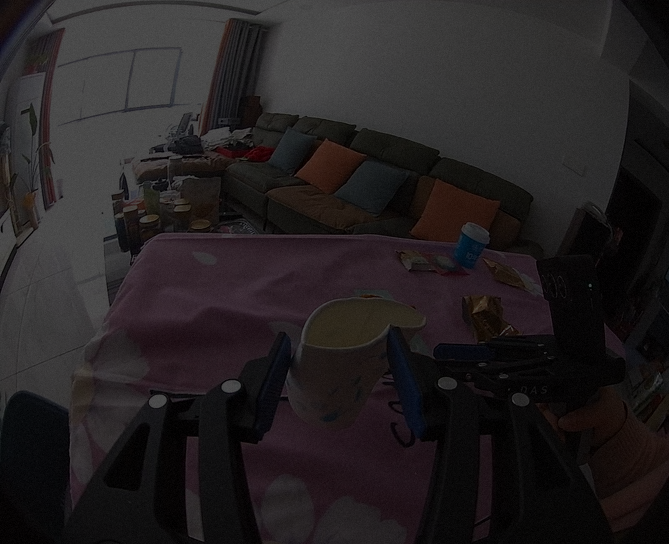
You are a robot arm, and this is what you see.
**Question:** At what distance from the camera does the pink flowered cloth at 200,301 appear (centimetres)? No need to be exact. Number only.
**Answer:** 21

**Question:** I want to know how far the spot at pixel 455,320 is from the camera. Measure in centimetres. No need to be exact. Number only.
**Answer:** 29

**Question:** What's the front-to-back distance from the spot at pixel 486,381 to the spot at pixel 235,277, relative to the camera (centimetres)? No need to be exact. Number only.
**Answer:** 12

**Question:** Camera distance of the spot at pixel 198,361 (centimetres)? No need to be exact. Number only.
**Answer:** 17

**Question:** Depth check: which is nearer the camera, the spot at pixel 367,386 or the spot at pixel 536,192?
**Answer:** spot at pixel 367,386

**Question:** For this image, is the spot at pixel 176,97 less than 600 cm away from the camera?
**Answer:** yes

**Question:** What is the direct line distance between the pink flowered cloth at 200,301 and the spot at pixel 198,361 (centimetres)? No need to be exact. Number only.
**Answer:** 6

